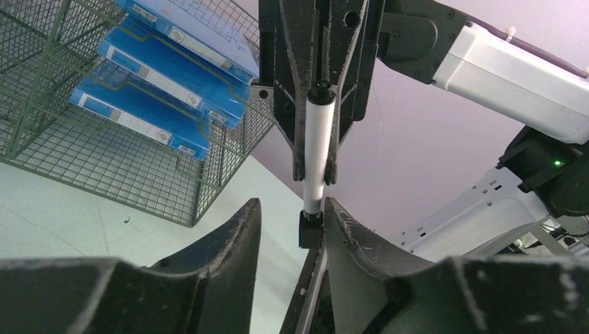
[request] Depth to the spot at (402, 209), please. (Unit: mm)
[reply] ~722 mm
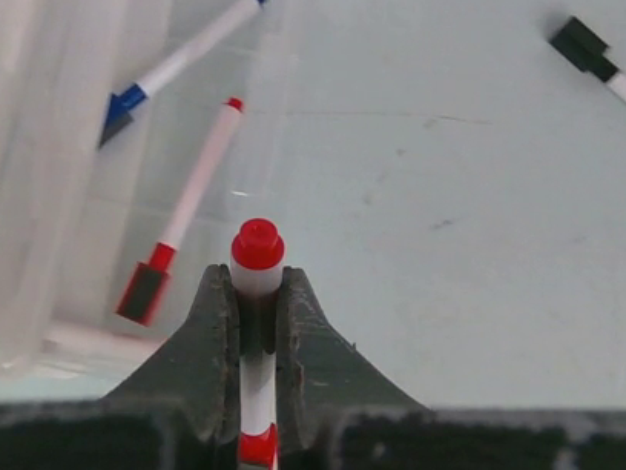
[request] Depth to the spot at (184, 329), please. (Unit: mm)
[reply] ~102 mm
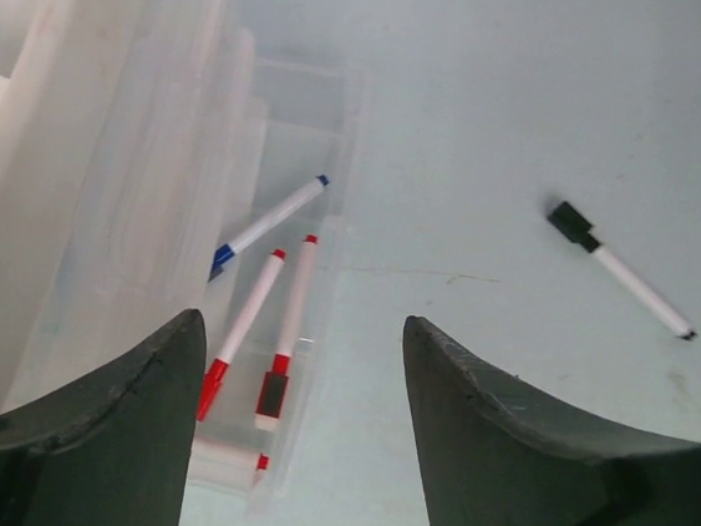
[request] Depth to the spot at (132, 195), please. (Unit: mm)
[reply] ~179 mm
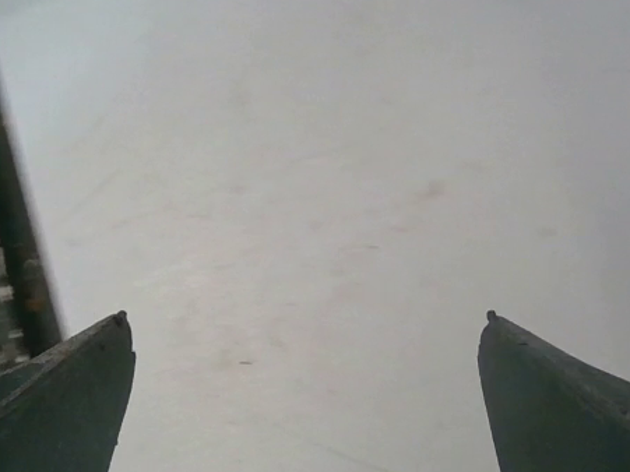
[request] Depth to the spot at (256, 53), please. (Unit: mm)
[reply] ~409 mm
